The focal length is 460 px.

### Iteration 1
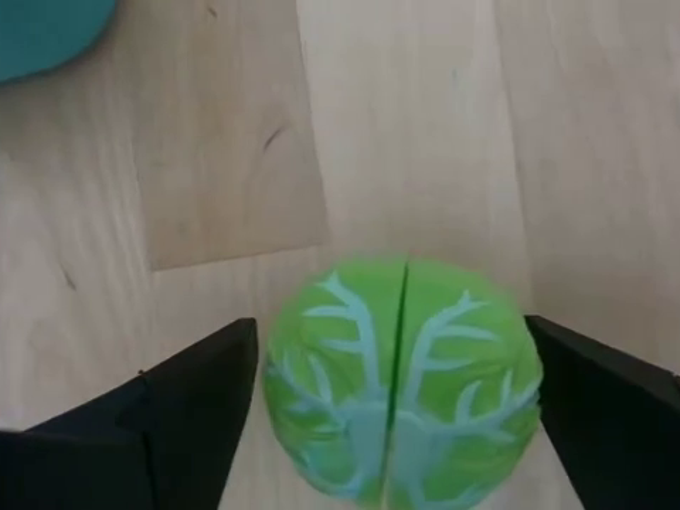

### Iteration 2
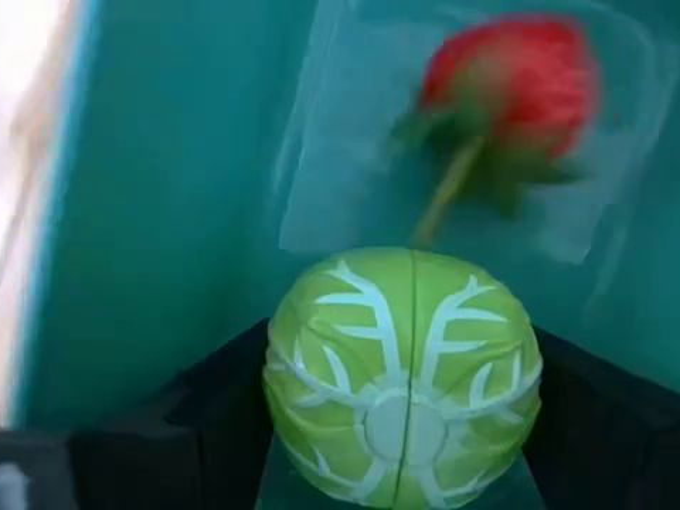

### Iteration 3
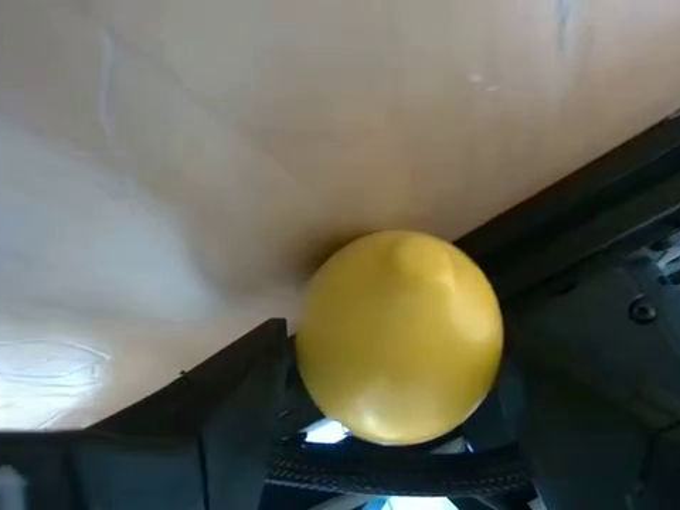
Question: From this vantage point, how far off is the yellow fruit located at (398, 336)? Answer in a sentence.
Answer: Seen from the camera, the yellow fruit located at (398, 336) lies at a depth of 8.1 centimeters.

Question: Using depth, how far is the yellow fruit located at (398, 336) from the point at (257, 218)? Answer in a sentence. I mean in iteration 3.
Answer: The 3D distance between the yellow fruit located at (398, 336) and the point at (257, 218) comes to 3.4 centimeters.

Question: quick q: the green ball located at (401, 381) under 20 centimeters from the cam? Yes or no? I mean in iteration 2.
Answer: yes

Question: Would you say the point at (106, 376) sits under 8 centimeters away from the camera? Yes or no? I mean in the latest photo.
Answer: no

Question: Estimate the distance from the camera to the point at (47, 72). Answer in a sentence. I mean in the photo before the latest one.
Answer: Along the camera's viewing axis, the point at (47, 72) is 14.3 centimeters out.

